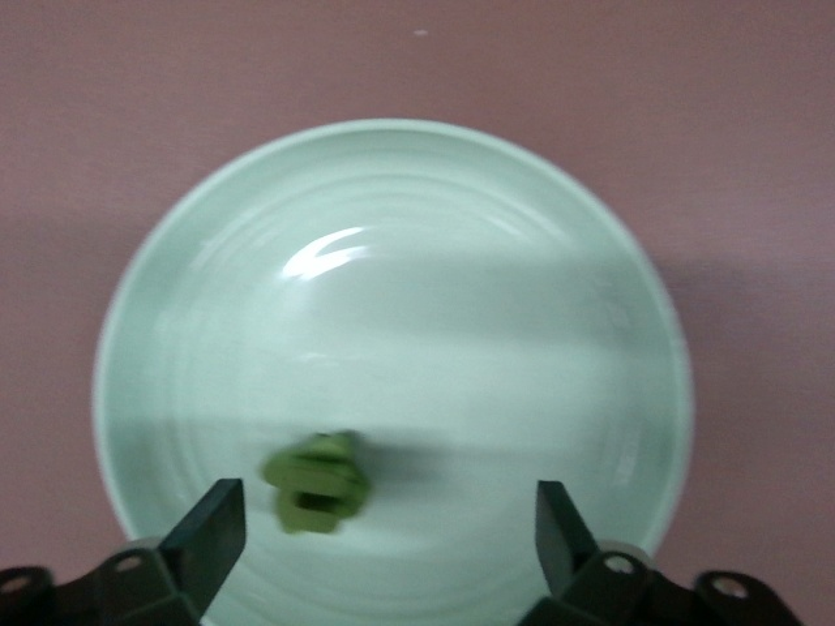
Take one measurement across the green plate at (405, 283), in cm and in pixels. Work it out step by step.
Physical size ≈ 19.7 cm
Edges: (95, 372), (688, 372)
Size in pixels = 688 - 95 = 593 px
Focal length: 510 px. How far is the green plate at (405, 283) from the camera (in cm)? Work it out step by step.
Depth = focal length · physical size / size in pixels = 510 · 19.7 / 593 = 16.9 cm
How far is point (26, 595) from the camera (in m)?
0.09
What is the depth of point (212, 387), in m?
0.19
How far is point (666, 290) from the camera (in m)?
0.19
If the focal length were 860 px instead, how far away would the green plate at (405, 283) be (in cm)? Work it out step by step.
Depth = focal length · physical size / size in pixels = 860 · 19.7 / 593 = 28.6 cm
